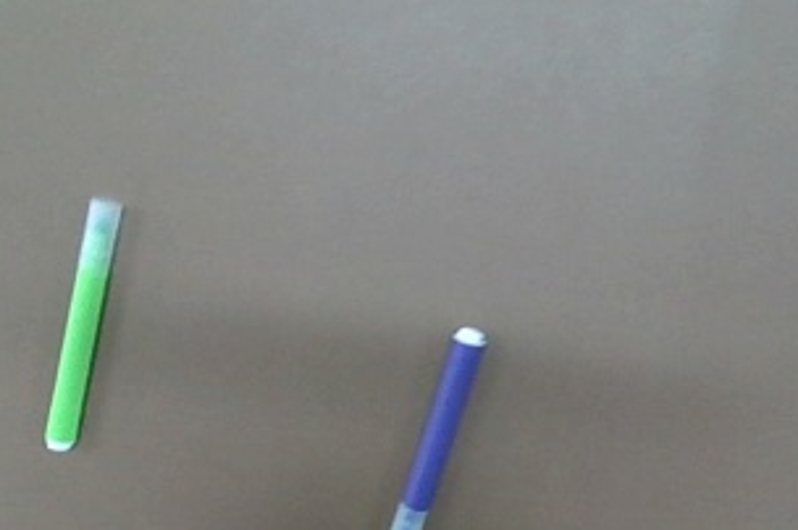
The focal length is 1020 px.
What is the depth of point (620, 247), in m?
0.489
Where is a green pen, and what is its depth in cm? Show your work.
Location: (93, 276)
Endpoints: (58, 448), (107, 201)
Apparent size = sqrt((107 - 58)^2 + (448 - 201)^2) = 252 px
Actual size: about 13.1 cm
Depth = focal length * actual size / apparent size = 1020 * 13.1 / 252 = 53.0 cm
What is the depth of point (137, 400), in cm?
52.8
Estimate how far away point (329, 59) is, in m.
0.476
